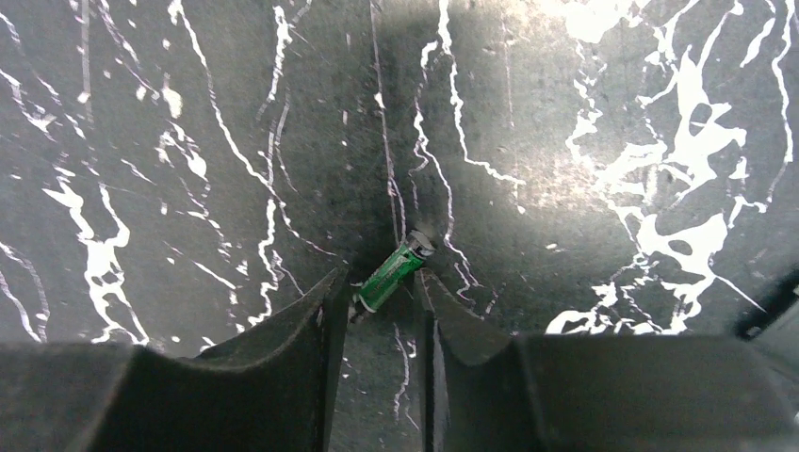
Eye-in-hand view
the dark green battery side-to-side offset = 0.4 in right
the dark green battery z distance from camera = 5.8 in
